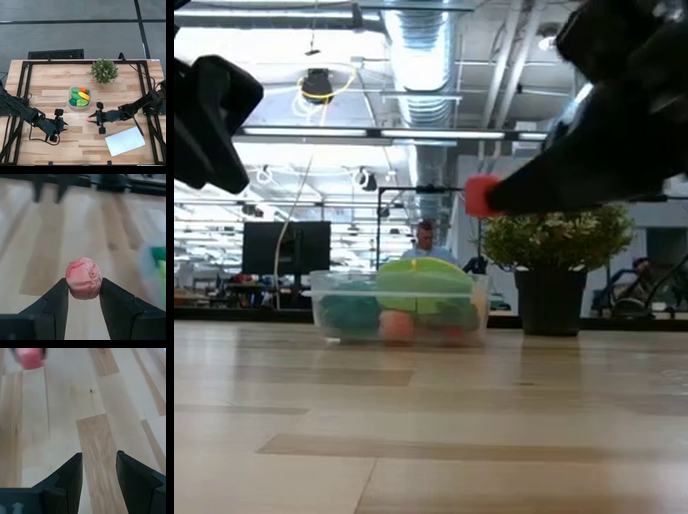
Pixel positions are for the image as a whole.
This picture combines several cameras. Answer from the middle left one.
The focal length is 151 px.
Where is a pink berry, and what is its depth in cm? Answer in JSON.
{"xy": [82, 278], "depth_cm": 9.3}
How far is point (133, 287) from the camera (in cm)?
22.3
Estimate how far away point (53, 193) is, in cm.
42.4
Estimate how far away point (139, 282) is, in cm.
23.0
